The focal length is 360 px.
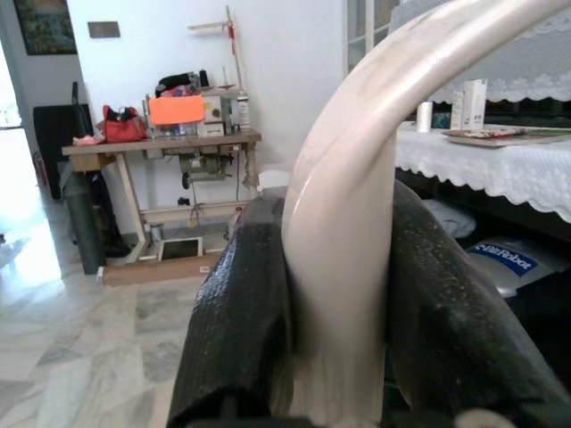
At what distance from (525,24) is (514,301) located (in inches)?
35.00

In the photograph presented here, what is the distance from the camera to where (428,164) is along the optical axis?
106.5 cm

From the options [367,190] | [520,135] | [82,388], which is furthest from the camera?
[82,388]

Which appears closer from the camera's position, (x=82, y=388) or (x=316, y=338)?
(x=316, y=338)

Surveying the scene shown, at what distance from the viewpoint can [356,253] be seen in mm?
63

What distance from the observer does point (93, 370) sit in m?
1.211

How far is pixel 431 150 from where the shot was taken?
3.463ft

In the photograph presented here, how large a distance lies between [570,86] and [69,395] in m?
1.834

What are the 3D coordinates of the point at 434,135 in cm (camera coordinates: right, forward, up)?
(46.8, 113.4, 23.8)

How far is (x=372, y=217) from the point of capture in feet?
0.199

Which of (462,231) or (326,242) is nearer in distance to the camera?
(326,242)

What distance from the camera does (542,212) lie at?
759mm

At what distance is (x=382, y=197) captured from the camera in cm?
6.0

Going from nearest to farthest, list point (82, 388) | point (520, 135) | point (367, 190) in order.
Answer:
point (367, 190)
point (520, 135)
point (82, 388)

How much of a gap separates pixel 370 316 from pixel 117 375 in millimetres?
1372

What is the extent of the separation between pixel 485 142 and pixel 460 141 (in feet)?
0.295

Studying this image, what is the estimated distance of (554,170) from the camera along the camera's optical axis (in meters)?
0.715

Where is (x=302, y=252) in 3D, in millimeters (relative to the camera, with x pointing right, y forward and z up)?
(3, 62, -8)

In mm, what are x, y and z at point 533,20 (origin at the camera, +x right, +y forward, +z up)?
(51, 74, 39)

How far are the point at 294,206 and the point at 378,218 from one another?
0.015 m

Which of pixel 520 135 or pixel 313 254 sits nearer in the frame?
pixel 313 254

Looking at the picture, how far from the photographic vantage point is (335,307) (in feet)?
0.218
